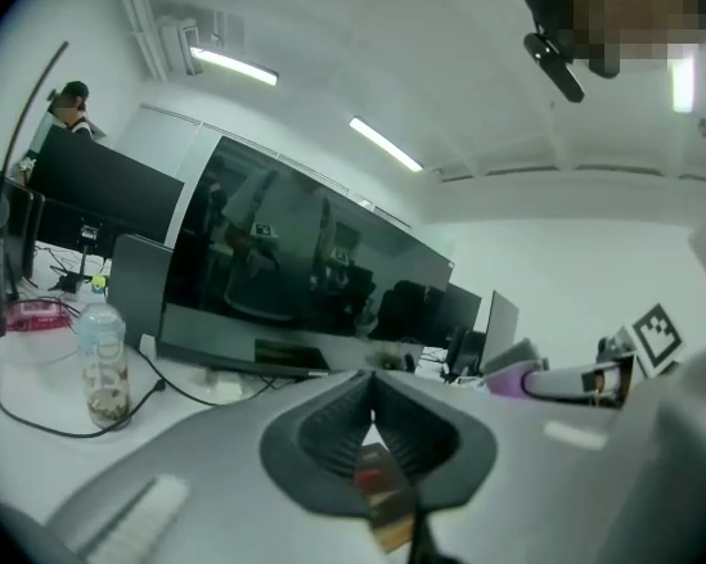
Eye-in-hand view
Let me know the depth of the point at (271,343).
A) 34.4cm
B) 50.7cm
A)
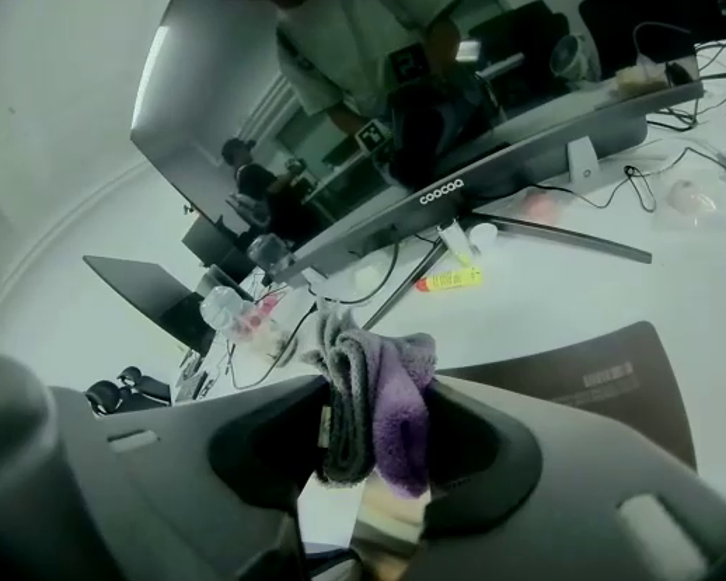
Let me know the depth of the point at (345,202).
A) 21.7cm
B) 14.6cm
A)
